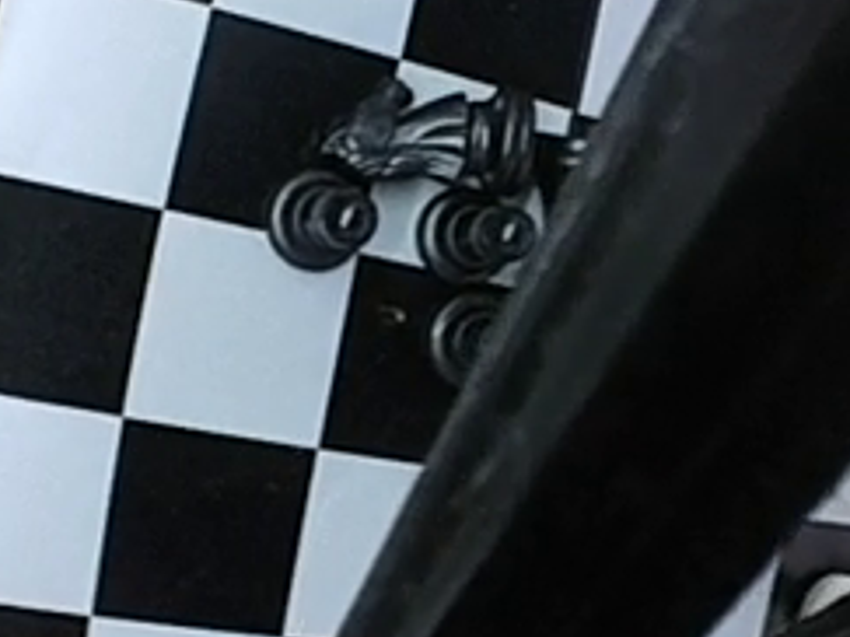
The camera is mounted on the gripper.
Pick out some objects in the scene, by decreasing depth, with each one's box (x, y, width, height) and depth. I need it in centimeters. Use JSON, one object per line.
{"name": "black chess piece", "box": [322, 80, 217, 120], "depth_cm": 18.0}
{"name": "black chess piece", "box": [269, 168, 112, 105], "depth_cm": 17.5}

